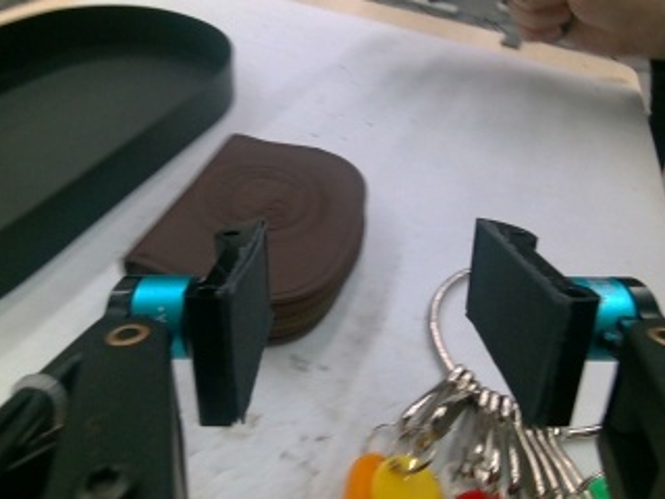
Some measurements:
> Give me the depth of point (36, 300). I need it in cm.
around 18.7 cm
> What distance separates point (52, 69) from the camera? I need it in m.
around 0.317 m
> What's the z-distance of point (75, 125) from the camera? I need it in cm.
around 27.5 cm
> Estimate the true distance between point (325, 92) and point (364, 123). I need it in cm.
around 4.9 cm
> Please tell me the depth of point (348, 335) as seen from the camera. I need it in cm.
around 19.0 cm
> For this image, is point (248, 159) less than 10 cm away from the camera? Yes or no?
no
